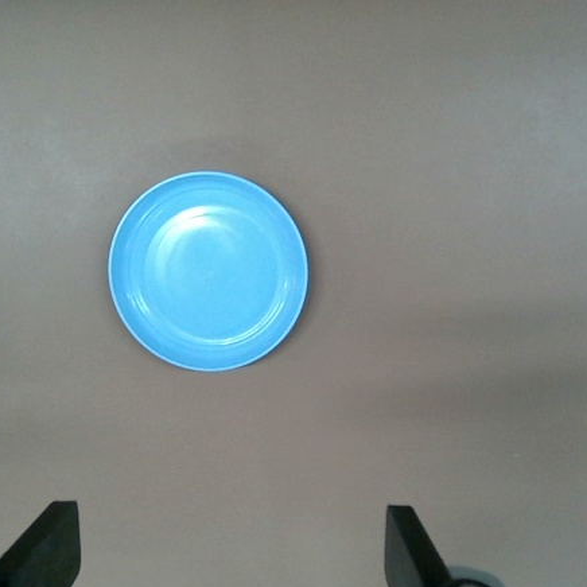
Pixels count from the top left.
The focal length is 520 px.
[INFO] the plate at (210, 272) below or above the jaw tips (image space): above
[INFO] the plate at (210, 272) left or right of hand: left
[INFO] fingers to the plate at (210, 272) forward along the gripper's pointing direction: 38 cm
